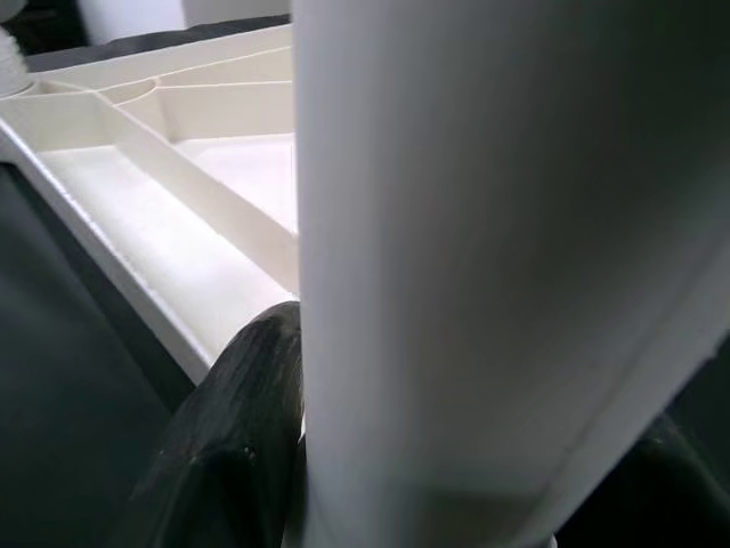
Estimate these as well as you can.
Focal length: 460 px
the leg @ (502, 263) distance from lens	1.9 in.
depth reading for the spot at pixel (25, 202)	10.5 in.
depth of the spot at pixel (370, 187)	2.0 in.
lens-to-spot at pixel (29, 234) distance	9.7 in.
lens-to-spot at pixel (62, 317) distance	7.9 in.
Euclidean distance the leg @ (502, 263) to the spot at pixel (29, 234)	10.9 in.
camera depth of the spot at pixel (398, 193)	1.9 in.
